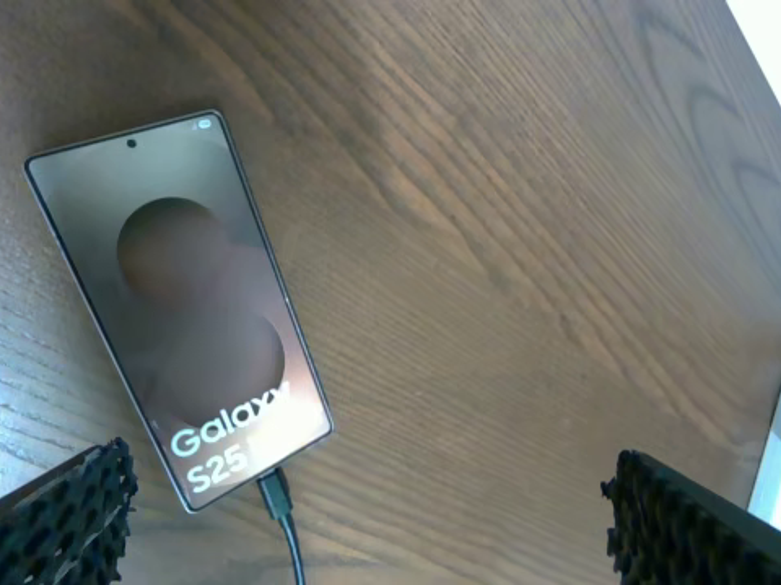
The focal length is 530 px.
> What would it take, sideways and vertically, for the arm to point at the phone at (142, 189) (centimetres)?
The horizontal and vertical correction to target the phone at (142, 189) is 9.6 cm to the left and 1.7 cm up.
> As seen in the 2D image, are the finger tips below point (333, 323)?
Yes.
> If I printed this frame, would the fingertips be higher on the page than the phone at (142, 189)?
No.
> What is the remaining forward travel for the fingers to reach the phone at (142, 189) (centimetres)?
The axial distance from the jaws to the phone at (142, 189) is 13.7 cm.
